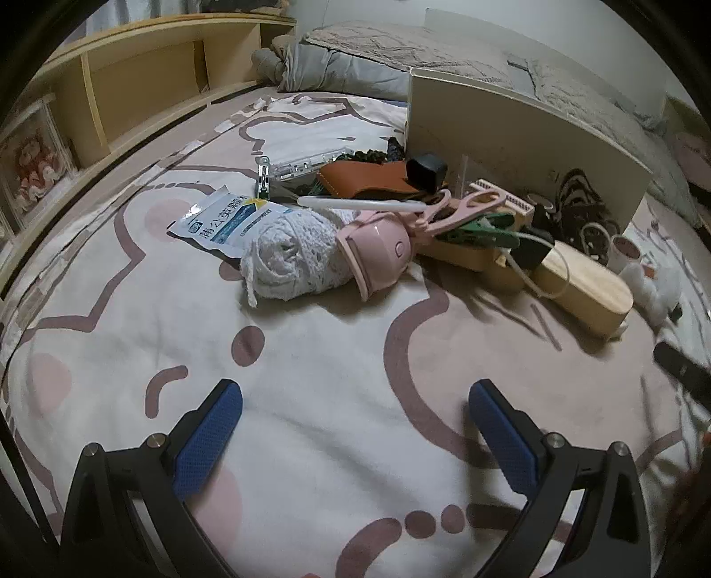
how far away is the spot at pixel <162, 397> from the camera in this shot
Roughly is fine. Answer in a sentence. The spot at pixel <162, 397> has a depth from the camera of 10cm.
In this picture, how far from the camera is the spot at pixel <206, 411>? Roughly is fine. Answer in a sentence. The spot at pixel <206, 411> lies at roughly 8cm from the camera.
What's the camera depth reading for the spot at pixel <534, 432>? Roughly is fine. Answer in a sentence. The spot at pixel <534, 432> lies at roughly 7cm from the camera.
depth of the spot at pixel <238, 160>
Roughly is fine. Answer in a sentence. The image puts the spot at pixel <238, 160> at a depth of 25cm.
